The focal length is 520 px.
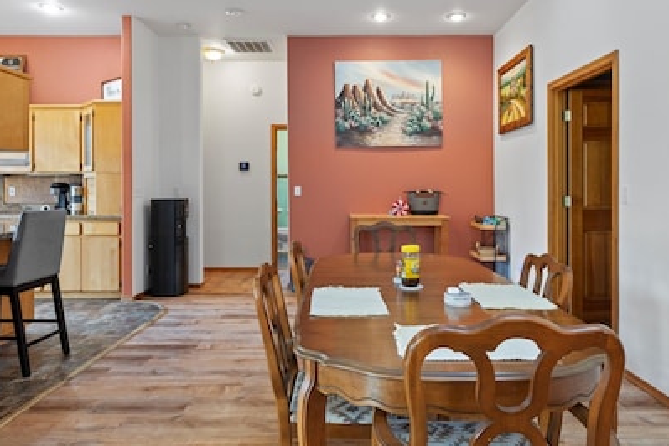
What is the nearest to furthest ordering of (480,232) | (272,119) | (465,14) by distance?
1. (465,14)
2. (480,232)
3. (272,119)

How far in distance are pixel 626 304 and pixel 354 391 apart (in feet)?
8.03

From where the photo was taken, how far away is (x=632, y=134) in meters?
2.90

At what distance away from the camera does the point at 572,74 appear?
141 inches

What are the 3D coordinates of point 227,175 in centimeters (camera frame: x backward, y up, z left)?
(-716, 68, 148)

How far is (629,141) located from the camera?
2.94m

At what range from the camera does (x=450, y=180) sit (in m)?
5.59

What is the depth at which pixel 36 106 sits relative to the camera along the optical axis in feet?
17.3

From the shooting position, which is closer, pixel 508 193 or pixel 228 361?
pixel 228 361

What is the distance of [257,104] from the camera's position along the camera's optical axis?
706 centimetres

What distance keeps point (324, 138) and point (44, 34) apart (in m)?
3.26

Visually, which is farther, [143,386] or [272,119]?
[272,119]

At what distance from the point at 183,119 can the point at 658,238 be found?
185 inches

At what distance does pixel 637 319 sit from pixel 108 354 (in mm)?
3358

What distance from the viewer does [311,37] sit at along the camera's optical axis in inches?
217

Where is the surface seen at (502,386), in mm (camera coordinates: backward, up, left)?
(-1189, -370, -384)

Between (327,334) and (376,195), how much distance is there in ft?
13.8

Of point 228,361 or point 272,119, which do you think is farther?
point 272,119

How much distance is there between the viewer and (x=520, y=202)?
4.77 m

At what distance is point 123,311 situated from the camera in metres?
4.81

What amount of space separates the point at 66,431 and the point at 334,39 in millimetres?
4420

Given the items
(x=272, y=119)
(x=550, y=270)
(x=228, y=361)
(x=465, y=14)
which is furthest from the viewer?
(x=272, y=119)

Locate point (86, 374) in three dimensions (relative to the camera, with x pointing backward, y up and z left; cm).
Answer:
(-324, -92, 151)
